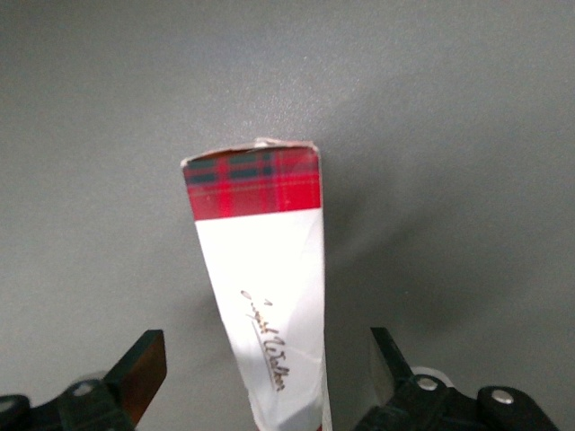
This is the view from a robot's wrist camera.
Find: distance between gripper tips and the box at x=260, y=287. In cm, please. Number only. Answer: 5.9
